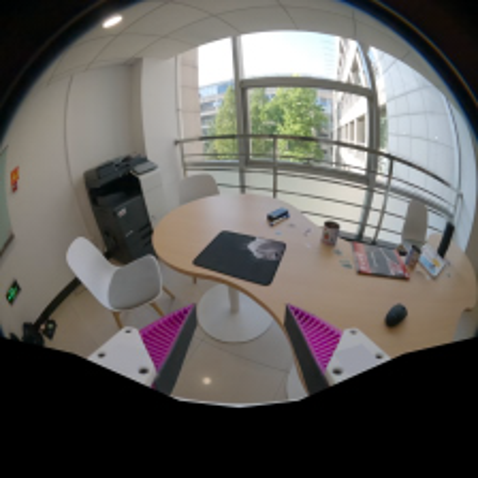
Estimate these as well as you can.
- The white chair @ (112, 278) or the dark mouse mat @ (235, 259), which one's closer?
Options: the white chair | the dark mouse mat
- the dark mouse mat
- What is the maximum extent of the dark mouse mat @ (235, 259)?
Options: 0.592 meters | 0.295 meters
- 0.295 meters
- Estimate the true distance between the black printer cabinet @ (118, 205) and the round wooden table @ (321, 299).
Options: 0.919 meters | 1.582 meters
- 1.582 meters
- Do you think the black printer cabinet @ (118, 205) or the round wooden table @ (321, 299) is closer to the camera?
Options: the black printer cabinet | the round wooden table
- the round wooden table
